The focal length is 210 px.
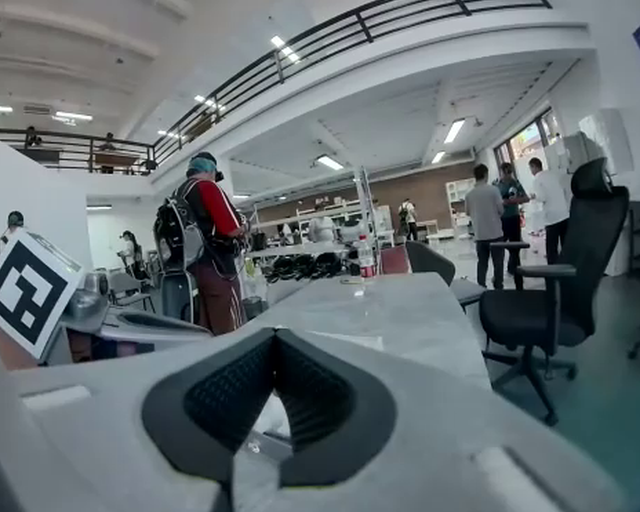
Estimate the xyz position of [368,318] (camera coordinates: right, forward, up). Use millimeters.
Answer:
(154, 655, -193)

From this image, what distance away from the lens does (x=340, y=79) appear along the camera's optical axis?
1.85 metres

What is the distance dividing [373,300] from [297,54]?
329.9 cm

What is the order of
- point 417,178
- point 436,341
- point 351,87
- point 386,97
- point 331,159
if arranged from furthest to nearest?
point 417,178, point 331,159, point 386,97, point 351,87, point 436,341

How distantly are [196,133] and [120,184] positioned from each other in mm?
2084

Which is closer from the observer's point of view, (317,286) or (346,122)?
(317,286)

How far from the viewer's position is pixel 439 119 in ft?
10.41

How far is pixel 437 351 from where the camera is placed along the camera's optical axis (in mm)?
434

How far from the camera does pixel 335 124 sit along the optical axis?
10.031 feet

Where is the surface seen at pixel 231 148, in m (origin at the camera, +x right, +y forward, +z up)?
(-1.294, 2.643, 1.602)

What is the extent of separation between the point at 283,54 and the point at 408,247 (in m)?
3.17

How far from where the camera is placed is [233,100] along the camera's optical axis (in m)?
2.62

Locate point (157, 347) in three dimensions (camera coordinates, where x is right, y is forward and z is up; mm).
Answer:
(-119, 126, -75)

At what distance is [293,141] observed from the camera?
3351 millimetres

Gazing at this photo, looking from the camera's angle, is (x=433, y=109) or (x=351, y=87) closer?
(x=351, y=87)

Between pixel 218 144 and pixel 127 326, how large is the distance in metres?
3.43

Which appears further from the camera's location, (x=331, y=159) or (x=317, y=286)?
(x=331, y=159)

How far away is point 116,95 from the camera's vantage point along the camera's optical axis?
2857 millimetres

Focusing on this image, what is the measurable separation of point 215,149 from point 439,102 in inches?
143.97

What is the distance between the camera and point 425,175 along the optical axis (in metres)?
4.88

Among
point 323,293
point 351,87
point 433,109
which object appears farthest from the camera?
point 433,109

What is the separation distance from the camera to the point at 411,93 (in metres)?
2.38

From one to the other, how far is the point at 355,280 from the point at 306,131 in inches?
117.98
